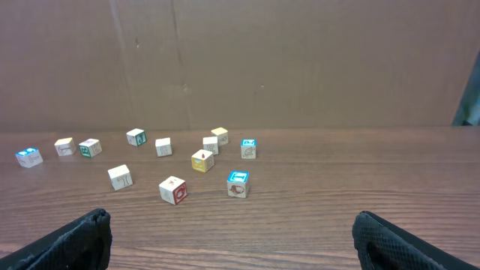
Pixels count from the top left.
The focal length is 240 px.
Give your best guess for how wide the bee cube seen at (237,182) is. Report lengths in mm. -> 34 millimetres
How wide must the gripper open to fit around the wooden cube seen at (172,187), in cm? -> 4.5 centimetres
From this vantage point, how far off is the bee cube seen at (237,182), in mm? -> 383 millimetres
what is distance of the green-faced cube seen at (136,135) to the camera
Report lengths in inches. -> 22.3 inches
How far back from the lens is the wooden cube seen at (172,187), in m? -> 0.379 metres
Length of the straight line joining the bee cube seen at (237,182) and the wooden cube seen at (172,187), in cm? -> 10.1 centimetres
